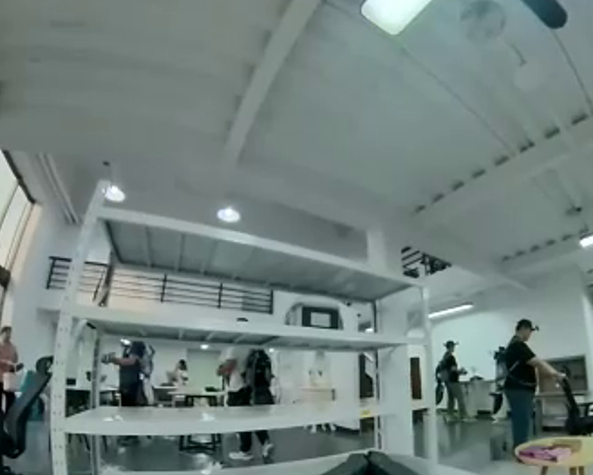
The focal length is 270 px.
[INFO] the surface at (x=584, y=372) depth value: 2.37 metres.
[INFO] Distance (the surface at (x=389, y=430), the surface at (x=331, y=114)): 2.40 metres.
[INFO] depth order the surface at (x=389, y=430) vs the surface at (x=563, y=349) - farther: The surface at (x=563, y=349).
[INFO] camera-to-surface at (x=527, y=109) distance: 1.51 metres.
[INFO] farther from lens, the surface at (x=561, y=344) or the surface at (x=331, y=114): The surface at (x=561, y=344).
